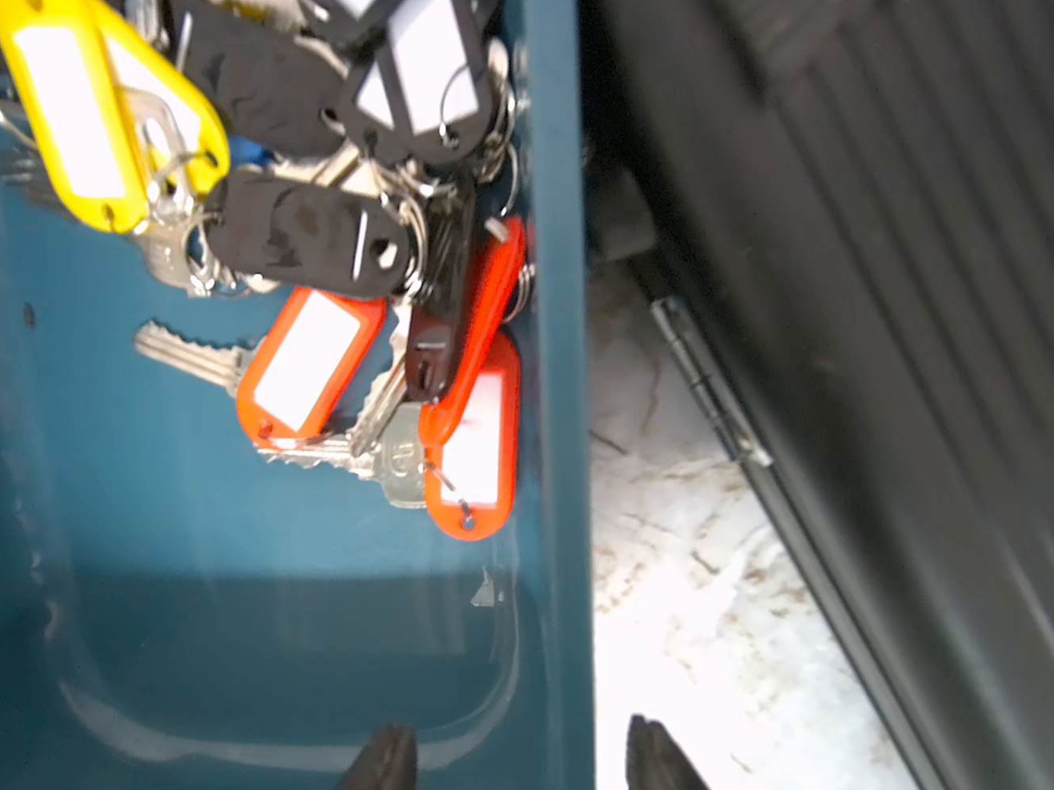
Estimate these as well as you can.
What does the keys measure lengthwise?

approximately 5 centimetres

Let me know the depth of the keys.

approximately 12 centimetres

